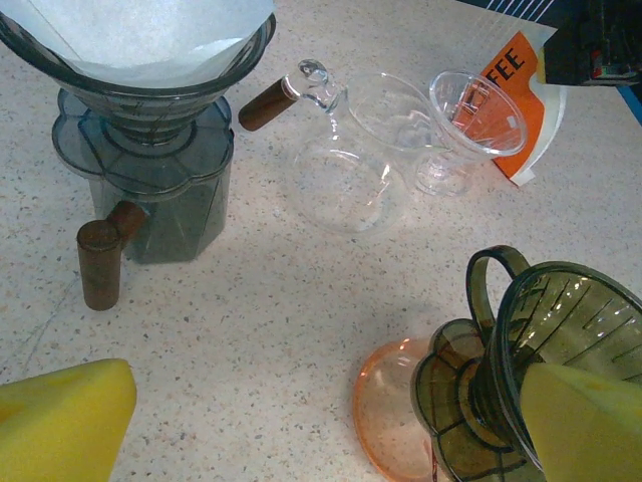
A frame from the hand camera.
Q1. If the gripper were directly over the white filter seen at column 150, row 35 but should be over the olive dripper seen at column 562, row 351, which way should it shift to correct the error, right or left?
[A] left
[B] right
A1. B

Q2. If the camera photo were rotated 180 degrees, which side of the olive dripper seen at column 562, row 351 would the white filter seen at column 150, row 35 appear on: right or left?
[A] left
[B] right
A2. B

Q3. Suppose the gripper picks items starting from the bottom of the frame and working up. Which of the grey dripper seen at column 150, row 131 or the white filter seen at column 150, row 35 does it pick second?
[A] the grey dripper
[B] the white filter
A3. B

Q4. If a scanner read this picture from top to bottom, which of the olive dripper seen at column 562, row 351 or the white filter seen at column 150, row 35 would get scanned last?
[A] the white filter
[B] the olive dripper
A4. B

